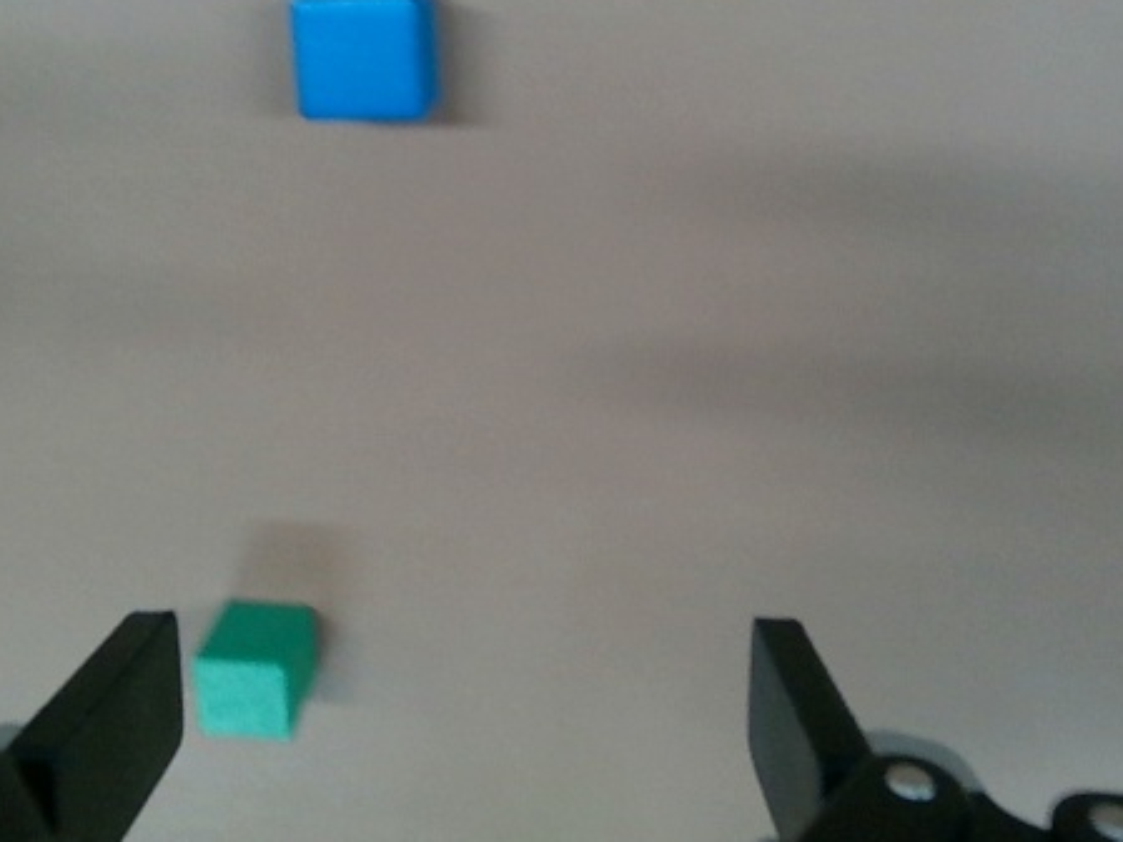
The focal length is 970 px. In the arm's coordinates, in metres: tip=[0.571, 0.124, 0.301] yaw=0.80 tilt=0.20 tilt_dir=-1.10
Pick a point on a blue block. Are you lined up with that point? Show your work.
Blue block: pixel (364, 46)
Going straight down, the gripper lands at: (550, 224)
Gap right in the image ≈ -0.072 m
Gap up in the image ≈ 0.084 m
Image right, in the arm's axes = (cos(yaw), sin(yaw)) = (cos(0.80), sin(0.80)) = (0.697, 0.717)
Image up, in the arm's axes = (-sin(yaw), cos(yaw)) = (-0.717, 0.697)
Move = gap right · image right + gap up · image up = -0.072 · (0.697, 0.717) + 0.084 · (-0.717, 0.697) = (-0.110, 0.007) m
New position = tip + move = (0.571, 0.124) + (-0.110, 0.007) = (0.461, 0.131) m
Distance to move = √((-0.110)² + 0.007²) = 0.110 m
Lined up (within 0.02 m)? 0.110 ≥ 0.02, so no
